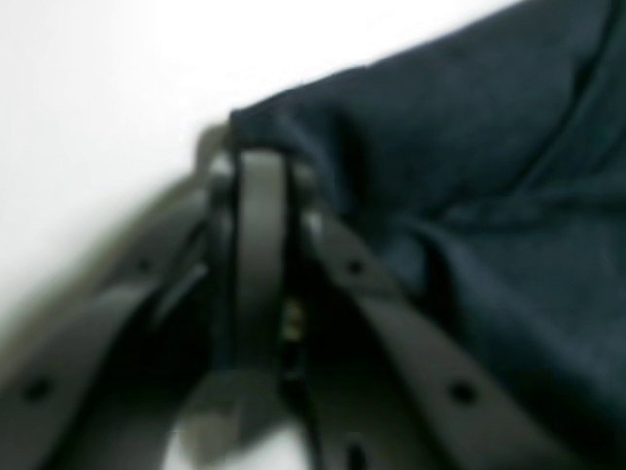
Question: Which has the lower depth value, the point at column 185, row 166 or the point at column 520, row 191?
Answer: The point at column 185, row 166

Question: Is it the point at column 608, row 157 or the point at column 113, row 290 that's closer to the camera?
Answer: The point at column 113, row 290

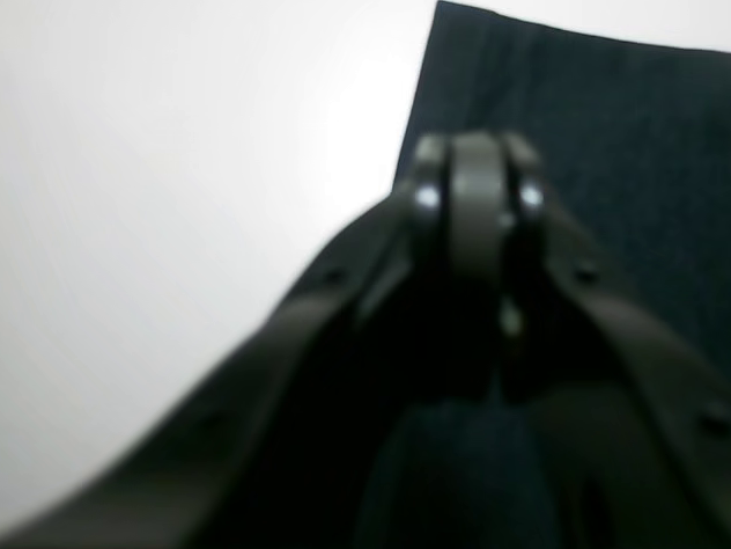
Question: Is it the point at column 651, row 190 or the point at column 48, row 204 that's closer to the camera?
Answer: The point at column 651, row 190

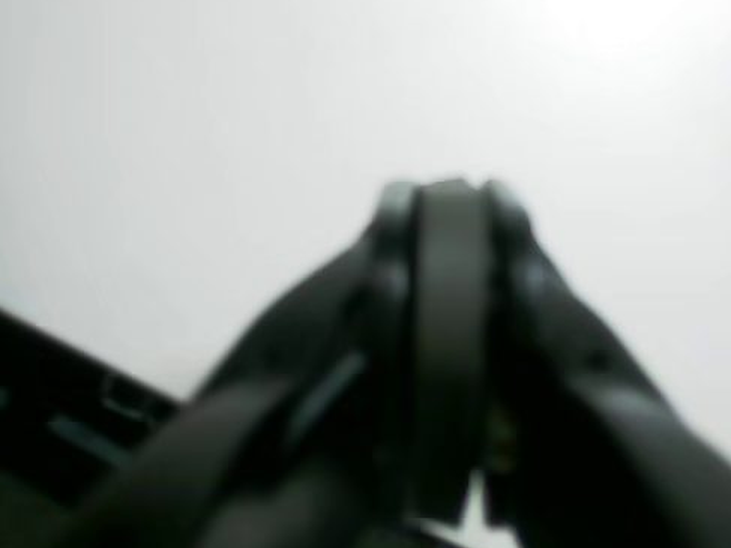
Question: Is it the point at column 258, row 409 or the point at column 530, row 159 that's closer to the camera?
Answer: The point at column 258, row 409

